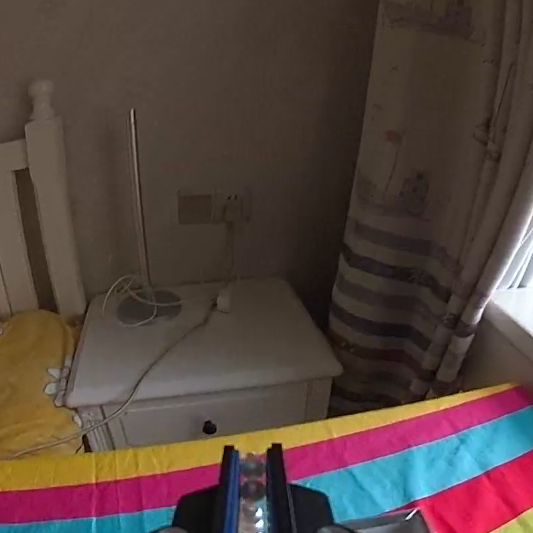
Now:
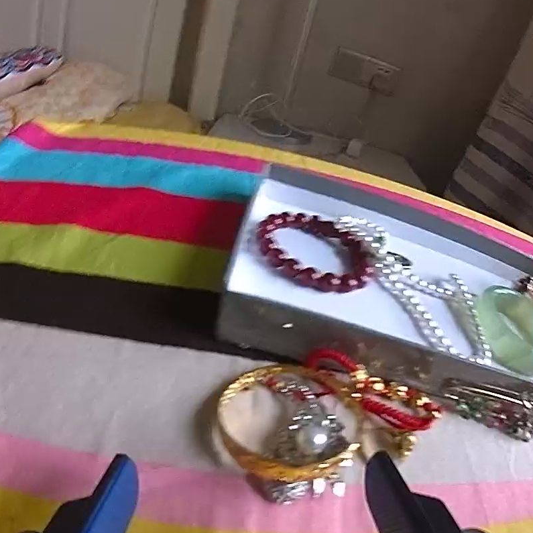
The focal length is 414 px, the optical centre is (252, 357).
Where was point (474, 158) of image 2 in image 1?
[347, 274]
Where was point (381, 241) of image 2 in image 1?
out of view
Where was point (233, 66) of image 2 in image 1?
[85, 249]
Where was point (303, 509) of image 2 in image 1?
out of view
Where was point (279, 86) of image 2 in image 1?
[135, 254]
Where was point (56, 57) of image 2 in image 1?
out of view
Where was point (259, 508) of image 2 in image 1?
out of view
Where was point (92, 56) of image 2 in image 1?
out of view
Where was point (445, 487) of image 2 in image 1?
out of view
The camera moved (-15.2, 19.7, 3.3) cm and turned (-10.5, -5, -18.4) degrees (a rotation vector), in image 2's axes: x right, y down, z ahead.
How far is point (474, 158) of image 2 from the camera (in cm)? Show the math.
Match in image 1: (347, 274)
Lens distortion: too large to triangulate
Estimated depth ~ 72.5 cm
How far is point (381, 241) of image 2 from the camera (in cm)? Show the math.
Match in image 1: out of view, so can't triangulate
Estimated depth ~ 29.2 cm
